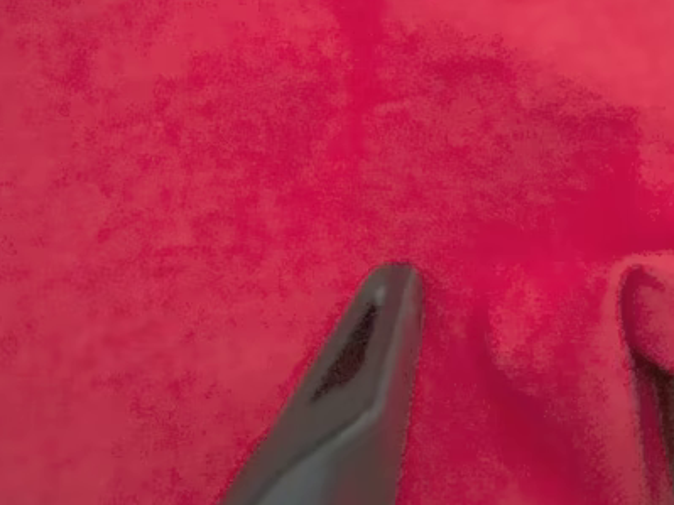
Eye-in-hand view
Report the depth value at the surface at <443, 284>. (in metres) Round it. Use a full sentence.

The depth of the surface at <443, 284> is 0.11 metres.

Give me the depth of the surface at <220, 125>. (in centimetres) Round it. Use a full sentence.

In this image, the depth of the surface at <220, 125> is roughly 12 centimetres.

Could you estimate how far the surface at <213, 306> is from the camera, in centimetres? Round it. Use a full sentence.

The distance between the lens and the surface at <213, 306> is 12 centimetres.

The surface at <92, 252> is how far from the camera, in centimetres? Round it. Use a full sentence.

The distance between the lens and the surface at <92, 252> is 13 centimetres.

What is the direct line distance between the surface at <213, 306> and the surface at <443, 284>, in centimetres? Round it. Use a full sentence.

The surface at <213, 306> and the surface at <443, 284> sit about 3 centimetres from each other.

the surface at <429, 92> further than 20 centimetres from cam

No.

